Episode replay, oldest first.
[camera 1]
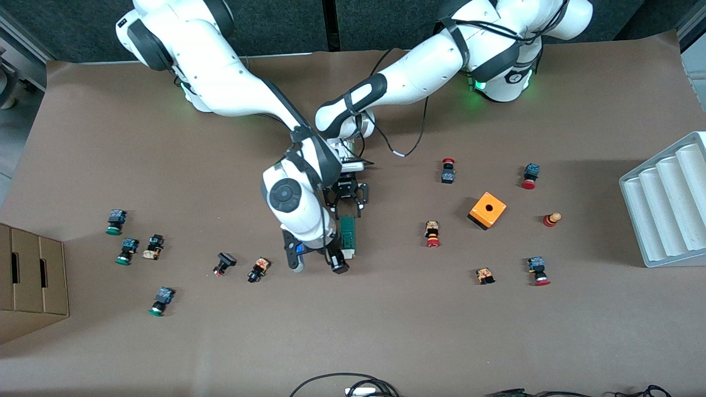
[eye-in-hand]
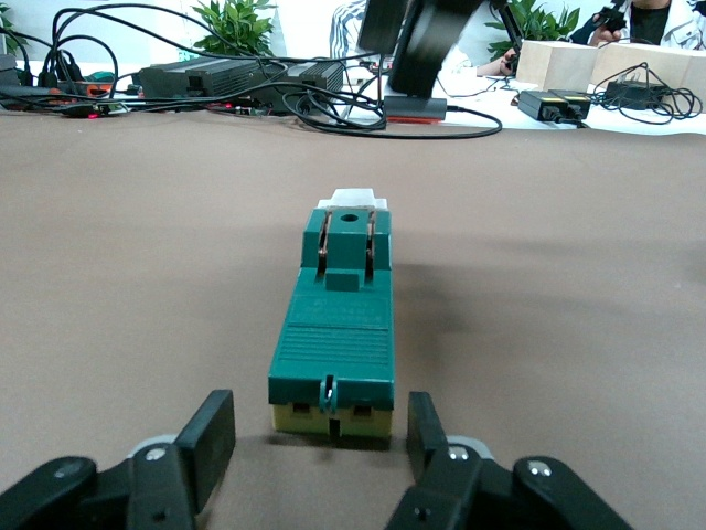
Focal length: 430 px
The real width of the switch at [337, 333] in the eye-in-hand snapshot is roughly 4 centimetres.
